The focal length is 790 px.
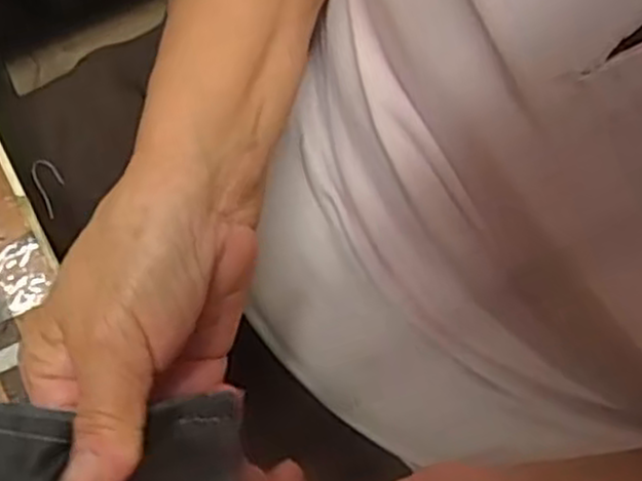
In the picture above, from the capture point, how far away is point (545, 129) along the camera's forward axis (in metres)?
0.249

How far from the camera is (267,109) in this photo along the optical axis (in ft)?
0.930

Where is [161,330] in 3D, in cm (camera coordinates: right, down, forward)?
(-4.8, 2.7, 23.5)

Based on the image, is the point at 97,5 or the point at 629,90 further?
the point at 97,5

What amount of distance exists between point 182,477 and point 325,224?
15.4 cm

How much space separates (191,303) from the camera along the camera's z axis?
0.794ft

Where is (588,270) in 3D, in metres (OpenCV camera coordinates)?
(0.077, 0.010, 0.267)

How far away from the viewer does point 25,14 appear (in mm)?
920

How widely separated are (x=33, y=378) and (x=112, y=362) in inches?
1.36

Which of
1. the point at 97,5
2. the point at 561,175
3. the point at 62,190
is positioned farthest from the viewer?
the point at 97,5

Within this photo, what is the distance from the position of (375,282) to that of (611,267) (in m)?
0.100

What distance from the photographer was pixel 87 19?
987mm

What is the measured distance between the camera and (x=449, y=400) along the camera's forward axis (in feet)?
1.166

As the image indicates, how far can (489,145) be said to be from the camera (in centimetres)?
26.7

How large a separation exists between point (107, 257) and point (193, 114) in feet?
0.189

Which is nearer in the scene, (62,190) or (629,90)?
(629,90)

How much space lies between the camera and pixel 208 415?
9.09 inches

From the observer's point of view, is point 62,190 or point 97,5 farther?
point 97,5

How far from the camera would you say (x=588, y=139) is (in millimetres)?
244

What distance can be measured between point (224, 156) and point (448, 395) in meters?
0.155

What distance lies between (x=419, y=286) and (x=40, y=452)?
16.0cm

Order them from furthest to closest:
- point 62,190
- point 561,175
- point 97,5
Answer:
point 97,5 > point 62,190 > point 561,175

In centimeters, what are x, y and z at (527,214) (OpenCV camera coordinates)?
(6.1, -0.7, 26.9)
